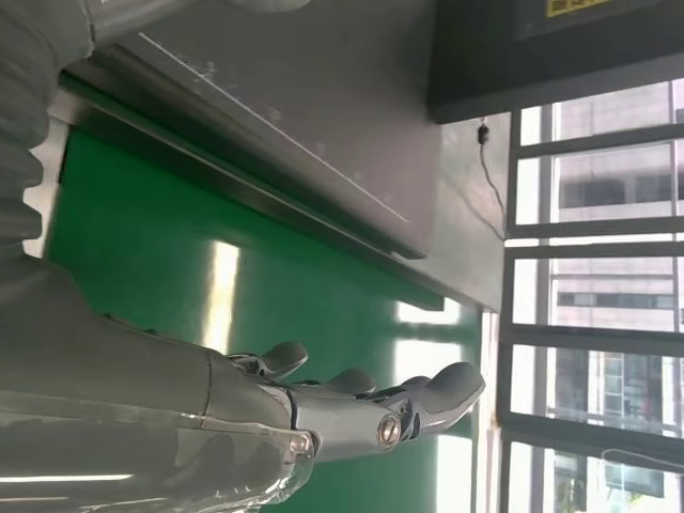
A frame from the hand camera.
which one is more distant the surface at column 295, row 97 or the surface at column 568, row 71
surface at column 568, row 71

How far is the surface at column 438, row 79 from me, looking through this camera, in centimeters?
50.4

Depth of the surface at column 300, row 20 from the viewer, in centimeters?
33.8

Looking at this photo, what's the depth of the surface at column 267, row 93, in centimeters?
31.0

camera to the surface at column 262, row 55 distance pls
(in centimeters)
30.7

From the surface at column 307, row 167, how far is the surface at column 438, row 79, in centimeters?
24.5

